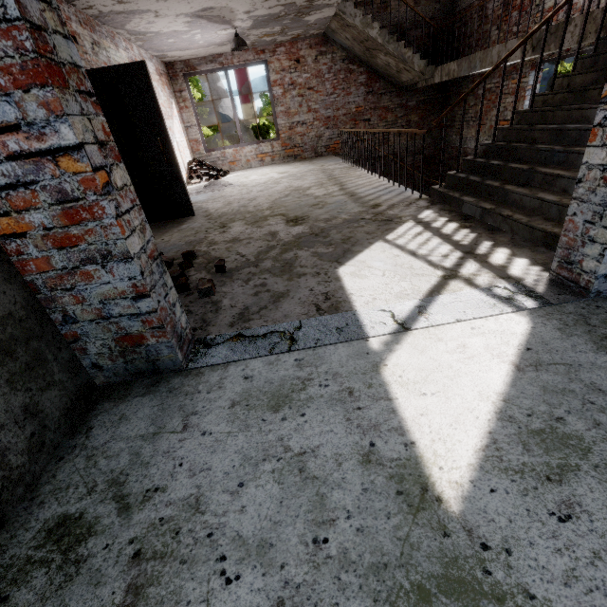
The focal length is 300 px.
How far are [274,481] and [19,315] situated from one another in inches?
52.3

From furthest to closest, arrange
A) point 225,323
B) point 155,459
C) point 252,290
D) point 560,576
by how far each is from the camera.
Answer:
1. point 252,290
2. point 225,323
3. point 155,459
4. point 560,576

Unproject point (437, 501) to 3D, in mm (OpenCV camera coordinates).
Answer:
(445, 656, 1007)

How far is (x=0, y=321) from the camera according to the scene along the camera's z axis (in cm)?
126

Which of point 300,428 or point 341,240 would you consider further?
point 341,240

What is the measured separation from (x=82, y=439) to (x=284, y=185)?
242 inches

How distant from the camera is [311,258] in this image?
9.53 feet

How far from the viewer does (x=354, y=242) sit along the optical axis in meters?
3.10

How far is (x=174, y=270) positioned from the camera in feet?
9.51

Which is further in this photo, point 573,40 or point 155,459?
point 573,40

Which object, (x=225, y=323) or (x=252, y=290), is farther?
(x=252, y=290)

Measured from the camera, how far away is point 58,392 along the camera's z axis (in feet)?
4.88

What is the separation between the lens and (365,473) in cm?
112

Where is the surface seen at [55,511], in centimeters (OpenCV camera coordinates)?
(-95, 80, 117)

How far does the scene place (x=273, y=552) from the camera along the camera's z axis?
952mm

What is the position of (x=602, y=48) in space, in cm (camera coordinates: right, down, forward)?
(331, -282, 336)

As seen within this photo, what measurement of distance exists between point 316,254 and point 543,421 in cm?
217

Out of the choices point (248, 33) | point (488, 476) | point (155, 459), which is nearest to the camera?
point (488, 476)

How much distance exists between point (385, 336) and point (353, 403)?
0.53 m

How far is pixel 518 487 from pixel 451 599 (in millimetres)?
414

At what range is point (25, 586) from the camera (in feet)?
3.18

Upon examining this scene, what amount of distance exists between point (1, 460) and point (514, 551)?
1802 mm

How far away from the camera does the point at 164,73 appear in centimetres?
877
